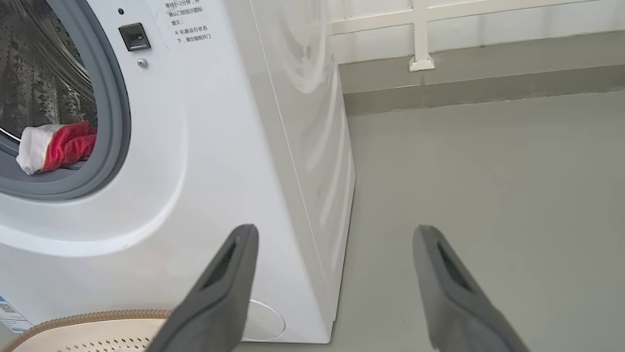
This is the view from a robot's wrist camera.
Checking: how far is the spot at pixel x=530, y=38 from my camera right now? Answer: It's roughly 114.4 centimetres from the lens.
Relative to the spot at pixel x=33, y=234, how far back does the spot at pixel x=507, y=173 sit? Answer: About 27.1 centimetres.
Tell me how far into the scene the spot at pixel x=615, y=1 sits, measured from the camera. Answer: It's 103.6 centimetres away.
